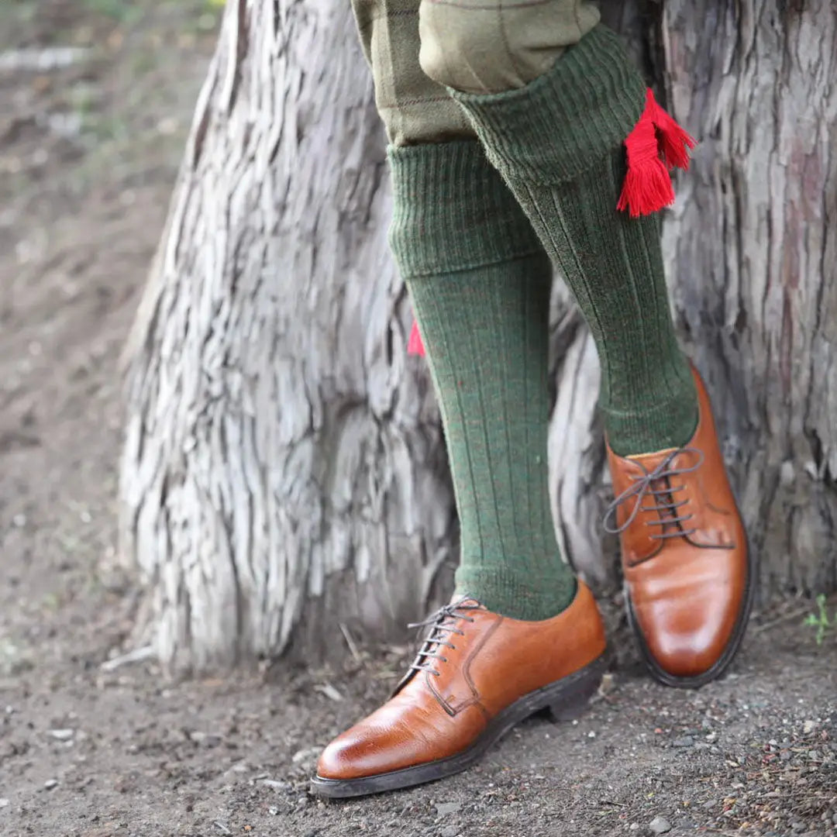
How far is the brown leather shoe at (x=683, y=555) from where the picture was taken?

5.0 feet

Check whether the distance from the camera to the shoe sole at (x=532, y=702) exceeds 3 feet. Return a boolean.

True

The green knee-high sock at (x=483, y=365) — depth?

4.8 feet

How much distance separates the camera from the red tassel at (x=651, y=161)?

4.5 feet

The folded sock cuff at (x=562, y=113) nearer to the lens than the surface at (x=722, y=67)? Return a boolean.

True

